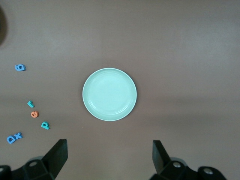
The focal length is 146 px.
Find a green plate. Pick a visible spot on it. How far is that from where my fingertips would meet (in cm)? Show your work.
Where the fingertips would meet: pixel (111, 143), depth: about 16.4 cm
Green plate: pixel (110, 94), depth: about 55.1 cm
Forward = object depth - fingertip depth = 55.1 - 16.4 = 38.7 cm
Right of the fingertips: about -3.0 cm
Down from the fingertips: about -4.6 cm
Distance = sqrt(forward^2 + right^2 + down^2) = sqrt(38.7^2 + (-3.0)^2 + (-4.6)^2) = 39.1 cm
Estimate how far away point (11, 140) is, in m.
0.60
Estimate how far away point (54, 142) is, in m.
0.60
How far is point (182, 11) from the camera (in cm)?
50.3
